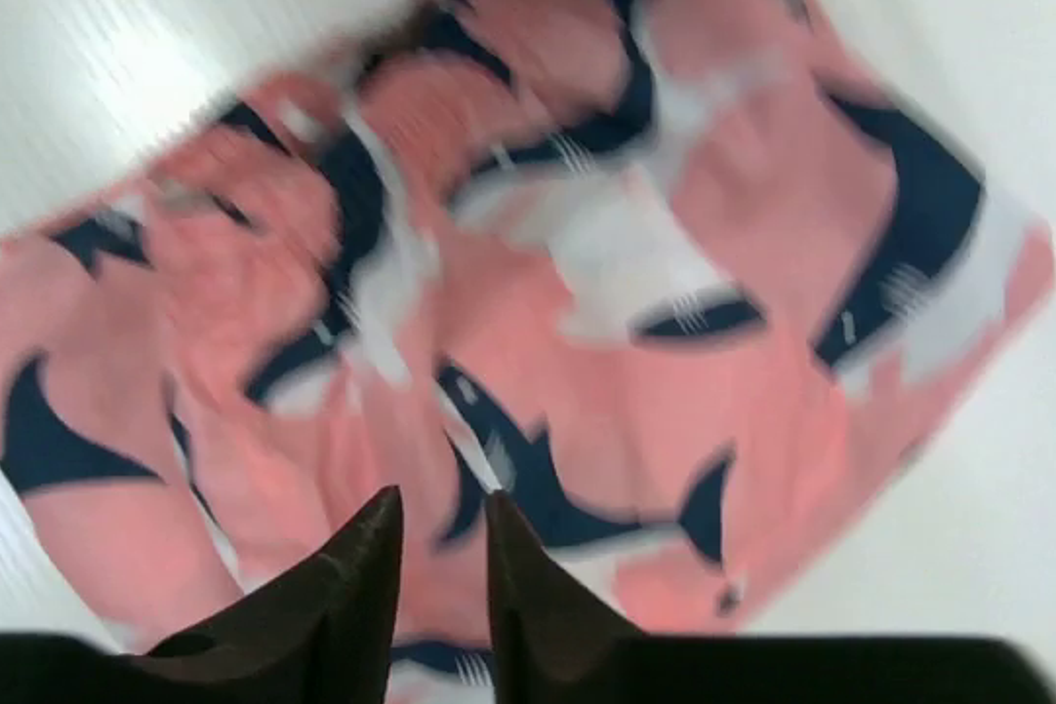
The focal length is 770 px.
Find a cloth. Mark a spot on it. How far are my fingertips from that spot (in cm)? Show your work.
Where the fingertips would meet: pixel (435, 518), depth ≈ 14.9 cm
Cloth: pixel (617, 256), depth ≈ 26.2 cm
Forward = object depth − fingertip depth = 26.2 − 14.9 = 11.3 cm
Right of the fingertips ≈ 5.8 cm
Down from the fingertips ≈ -7.5 cm
Straight-line distance = √(forward² + right² + down²) = √(11.3² + 5.8² + (-7.5)²) = 14.8 cm
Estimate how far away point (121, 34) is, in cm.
25.7
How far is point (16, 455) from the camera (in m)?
0.244
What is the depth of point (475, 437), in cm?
25.2
